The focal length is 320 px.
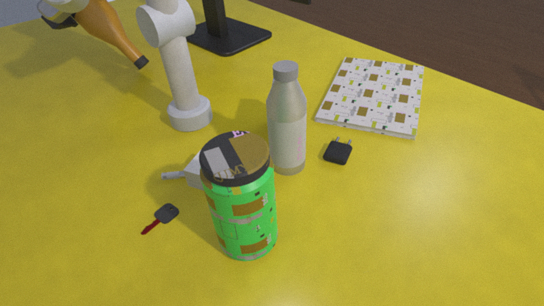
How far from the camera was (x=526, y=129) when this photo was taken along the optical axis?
513mm

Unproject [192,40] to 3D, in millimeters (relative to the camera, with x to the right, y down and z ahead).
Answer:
(-203, -286, 822)

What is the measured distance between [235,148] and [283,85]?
0.12 metres

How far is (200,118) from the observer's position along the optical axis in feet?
1.77

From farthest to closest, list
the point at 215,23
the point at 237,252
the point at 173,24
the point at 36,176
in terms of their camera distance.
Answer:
1. the point at 215,23
2. the point at 36,176
3. the point at 173,24
4. the point at 237,252

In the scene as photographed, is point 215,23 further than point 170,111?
Yes

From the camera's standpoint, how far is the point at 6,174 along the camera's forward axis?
0.49 metres

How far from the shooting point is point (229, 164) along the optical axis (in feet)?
0.94

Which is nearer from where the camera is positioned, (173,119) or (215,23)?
(173,119)

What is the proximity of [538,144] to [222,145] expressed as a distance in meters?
0.48

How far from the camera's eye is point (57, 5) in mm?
493

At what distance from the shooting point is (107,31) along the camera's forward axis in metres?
0.67

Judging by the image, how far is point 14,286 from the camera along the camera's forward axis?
14.06 inches

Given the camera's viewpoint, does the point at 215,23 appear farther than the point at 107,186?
Yes

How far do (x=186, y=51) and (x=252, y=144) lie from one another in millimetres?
255

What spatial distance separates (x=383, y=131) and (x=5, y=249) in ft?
1.77

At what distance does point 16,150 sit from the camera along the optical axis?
538mm

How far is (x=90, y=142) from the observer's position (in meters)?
0.54

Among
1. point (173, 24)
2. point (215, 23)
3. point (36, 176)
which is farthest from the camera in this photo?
point (215, 23)

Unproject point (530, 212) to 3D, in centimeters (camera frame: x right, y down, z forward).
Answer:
(31.7, 7.2, 39.6)

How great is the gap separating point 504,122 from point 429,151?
0.16m

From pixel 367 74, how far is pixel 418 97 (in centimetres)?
11.4

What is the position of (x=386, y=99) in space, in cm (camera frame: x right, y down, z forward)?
(20.4, -9.6, 57.8)
